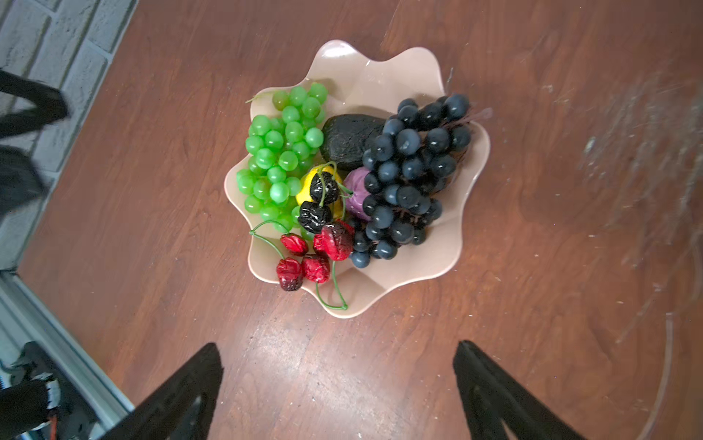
Which way to the purple round fruit seen at (355, 194) from the tool tip, left or right? Reply in plain English.

right

Which way to the blackish avocado seen at (350, 135) from the tool tip, left or right? Reply in plain English.

right

Which way to the pale pink fruit bowl seen at (418, 274) from the tool tip, left or right? Reply in plain English.

right

How far must I push the gripper forward so the fingertips line up with the purple round fruit seen at (355, 194)? (Unit: cm) Reply in plain English.

Approx. 15.6 cm.

Which way, up or down in the wrist camera picture, should the jaws move so they point straight at the blackish avocado seen at (350, 135)? Reply in plain English.

Looks like up.

Can you tell how far the pale pink fruit bowl seen at (418, 274) is from the camera? (Unit: cm) Reply in plain English.

The pale pink fruit bowl seen at (418, 274) sits about 21.0 cm away.

How far must I push the gripper forward so the fingertips line up with the blackish avocado seen at (350, 135)? (Unit: cm) Reply in plain English.

Looks like 19.1 cm.

